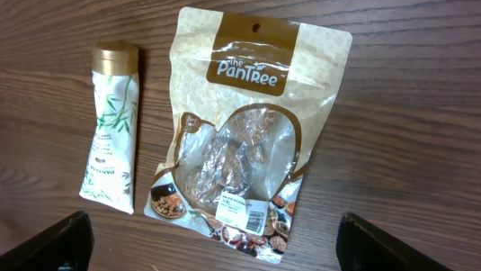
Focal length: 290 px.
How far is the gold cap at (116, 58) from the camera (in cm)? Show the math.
Actual size ≈ 4.5 cm
Edge pixels: (93, 58), (138, 58)
Size in pixels = 138 − 93 = 45 px
Distance from the camera = focal length × actual size / size in pixels = 290 × 4.5 / 45 = 29.0 cm
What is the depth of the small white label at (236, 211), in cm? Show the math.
Actual size ≈ 4.8 cm
Edge pixels: (218, 207), (265, 219)
Size in pixels = √((265 − 218)² + (219 − 207)²) = 49 px
Distance from the camera = focal length × actual size / size in pixels = 290 × 4.8 / 49 = 28.4 cm
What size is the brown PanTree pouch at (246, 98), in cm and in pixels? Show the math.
Actual size ≈ 22.5 cm
Edge pixels: (212, 238), (267, 18)
Size in pixels = √((267 − 212)² + (238 − 18)²) = 227 px
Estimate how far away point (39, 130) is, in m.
0.43
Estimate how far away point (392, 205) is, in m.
0.25
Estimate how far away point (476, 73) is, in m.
0.21
